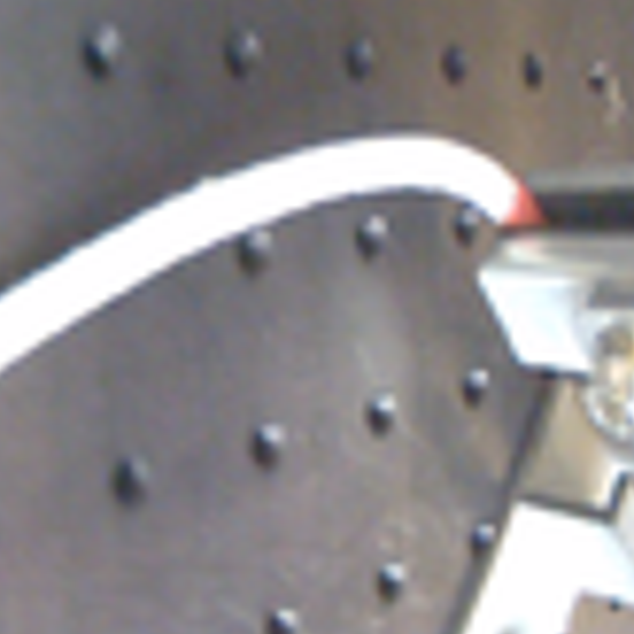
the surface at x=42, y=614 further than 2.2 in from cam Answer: yes
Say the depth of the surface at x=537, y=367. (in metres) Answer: 0.171 m from the camera.
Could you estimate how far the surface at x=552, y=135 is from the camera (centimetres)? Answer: Its depth is about 17.4 cm.
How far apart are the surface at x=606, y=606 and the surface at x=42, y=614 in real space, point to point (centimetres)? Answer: My estimate is 13.6 cm.
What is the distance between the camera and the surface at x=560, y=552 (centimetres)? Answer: I'd say 16.7 cm.
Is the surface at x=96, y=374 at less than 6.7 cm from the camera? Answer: no
